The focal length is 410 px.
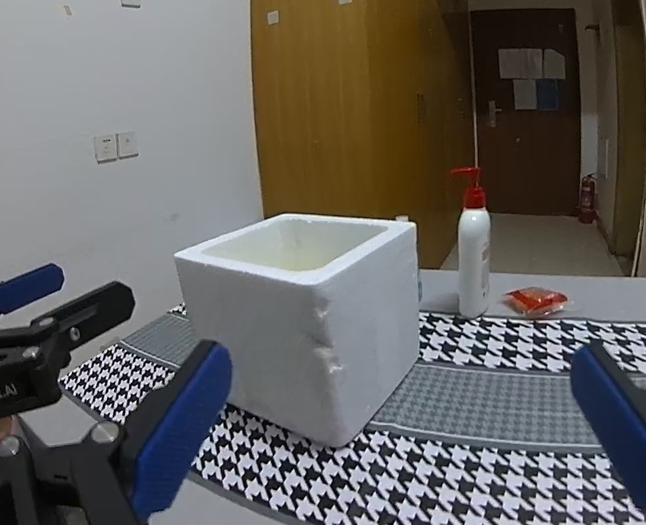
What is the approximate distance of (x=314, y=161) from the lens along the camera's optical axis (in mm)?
1741

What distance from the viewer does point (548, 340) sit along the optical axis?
0.437 m

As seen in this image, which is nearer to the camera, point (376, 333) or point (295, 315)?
point (295, 315)

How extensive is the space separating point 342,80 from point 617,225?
87.27 inches

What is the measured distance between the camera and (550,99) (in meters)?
3.174

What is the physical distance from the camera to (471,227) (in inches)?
19.21

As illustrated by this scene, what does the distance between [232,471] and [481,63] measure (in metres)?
4.028

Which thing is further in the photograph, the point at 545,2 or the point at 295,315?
the point at 545,2

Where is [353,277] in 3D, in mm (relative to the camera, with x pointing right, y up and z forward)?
(23, -11, 316)

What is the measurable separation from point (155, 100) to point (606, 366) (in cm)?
152.8

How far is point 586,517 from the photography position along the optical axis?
0.680ft

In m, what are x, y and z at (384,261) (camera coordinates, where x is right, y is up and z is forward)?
(0.053, 0.001, 0.353)

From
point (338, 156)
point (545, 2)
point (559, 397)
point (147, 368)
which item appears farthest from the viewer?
point (545, 2)

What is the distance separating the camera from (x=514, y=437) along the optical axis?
308 mm

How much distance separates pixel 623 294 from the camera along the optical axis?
49.2 centimetres

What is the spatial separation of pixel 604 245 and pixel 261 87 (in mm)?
2693

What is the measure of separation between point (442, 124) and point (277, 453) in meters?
2.618

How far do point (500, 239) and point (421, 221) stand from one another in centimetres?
121.9

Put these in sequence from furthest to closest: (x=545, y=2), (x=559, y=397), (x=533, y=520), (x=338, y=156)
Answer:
1. (x=545, y=2)
2. (x=338, y=156)
3. (x=559, y=397)
4. (x=533, y=520)

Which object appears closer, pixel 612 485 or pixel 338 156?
pixel 612 485

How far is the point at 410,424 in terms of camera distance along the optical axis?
0.356 m

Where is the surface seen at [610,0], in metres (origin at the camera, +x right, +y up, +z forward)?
(1.951, 1.854, 1.899)

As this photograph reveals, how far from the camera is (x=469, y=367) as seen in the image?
422 millimetres
